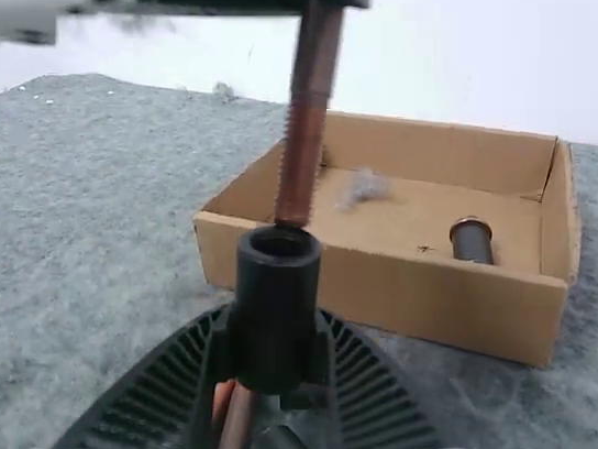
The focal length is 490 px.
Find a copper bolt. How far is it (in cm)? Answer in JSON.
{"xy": [321, 19], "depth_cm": 10.7}
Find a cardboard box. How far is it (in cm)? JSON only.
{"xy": [392, 277], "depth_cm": 19.3}
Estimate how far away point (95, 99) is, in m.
0.532
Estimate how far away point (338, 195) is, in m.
0.319
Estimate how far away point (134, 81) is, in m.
0.591
